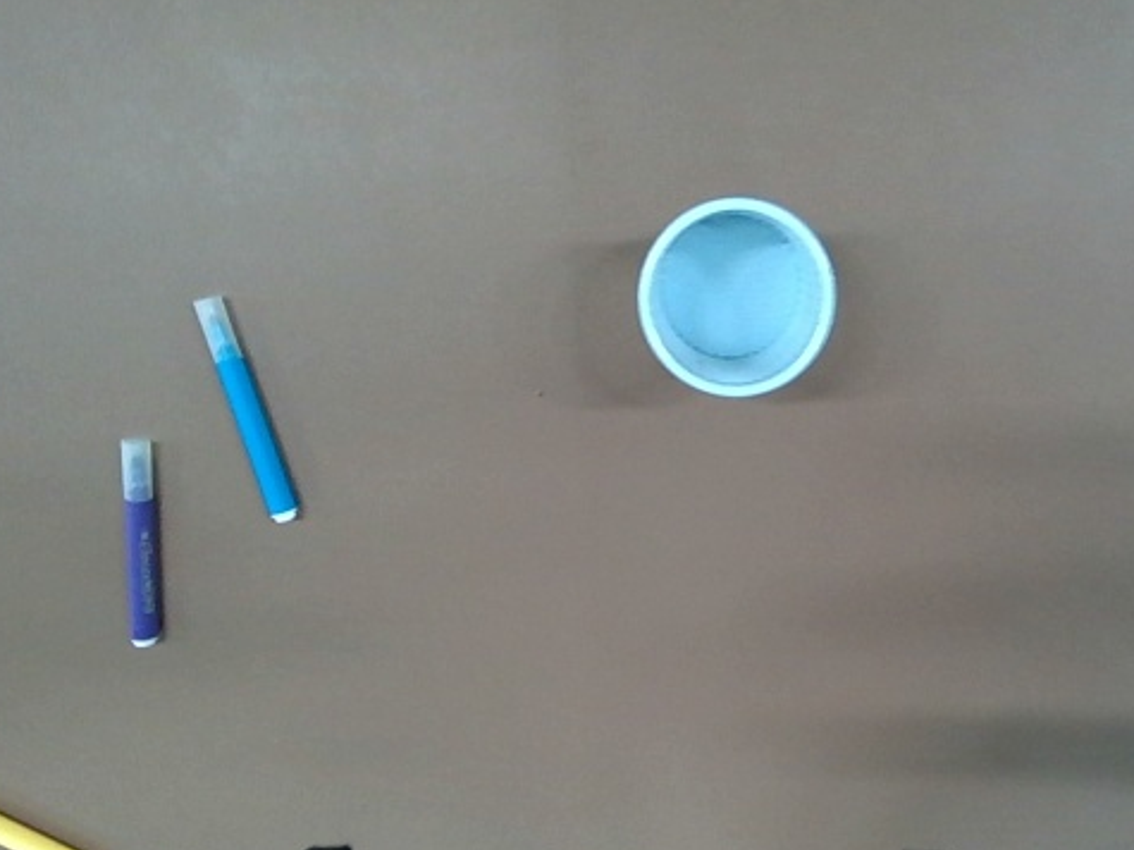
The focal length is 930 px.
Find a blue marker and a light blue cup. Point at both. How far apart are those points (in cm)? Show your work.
Blue marker: at (225, 349), depth ≈ 52.2 cm
Light blue cup: at (738, 285), depth ≈ 51.5 cm
Gap across the image ≈ 29.3 cm
Depth gap = 52.2 − 51.5 = 0.7 cm
Straight-line distance = √(gap across the image² + depth gap²) = √(29.3² + 0.7²) = 29.3 cm
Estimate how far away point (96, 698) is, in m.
0.60
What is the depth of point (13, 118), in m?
0.49
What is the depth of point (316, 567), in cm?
57.0
